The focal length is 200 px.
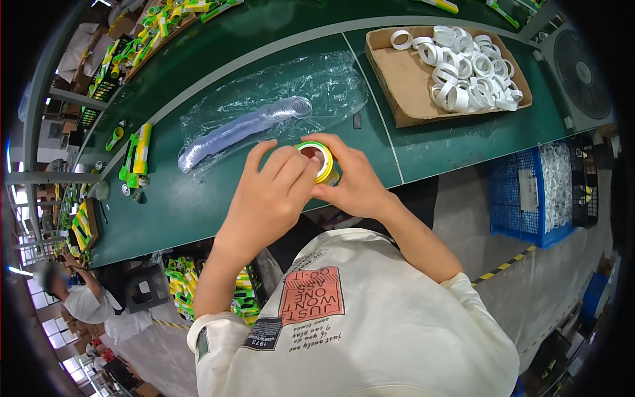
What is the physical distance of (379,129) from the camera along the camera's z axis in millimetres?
376

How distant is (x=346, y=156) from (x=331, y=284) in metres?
0.206

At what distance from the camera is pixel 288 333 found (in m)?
0.223

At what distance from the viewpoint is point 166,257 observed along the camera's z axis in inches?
51.24

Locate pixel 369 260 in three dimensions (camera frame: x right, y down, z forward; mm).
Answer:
(93, 99, 345)

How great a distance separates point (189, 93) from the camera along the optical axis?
44.6 centimetres

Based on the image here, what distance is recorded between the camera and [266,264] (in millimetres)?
1201

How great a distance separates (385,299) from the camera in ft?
0.778

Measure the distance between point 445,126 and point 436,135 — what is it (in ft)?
0.104

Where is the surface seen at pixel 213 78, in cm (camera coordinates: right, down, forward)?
(-28.4, -34.7, 43.4)

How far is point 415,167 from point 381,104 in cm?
14.8

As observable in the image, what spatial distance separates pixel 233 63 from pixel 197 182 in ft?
1.107

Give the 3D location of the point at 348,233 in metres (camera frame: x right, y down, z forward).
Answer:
(0.086, 0.079, 0.548)

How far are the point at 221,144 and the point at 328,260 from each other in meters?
0.337

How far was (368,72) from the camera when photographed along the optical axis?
369 millimetres

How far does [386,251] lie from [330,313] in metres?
0.192

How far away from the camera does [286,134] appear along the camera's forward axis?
0.396 metres

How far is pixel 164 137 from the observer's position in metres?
0.463
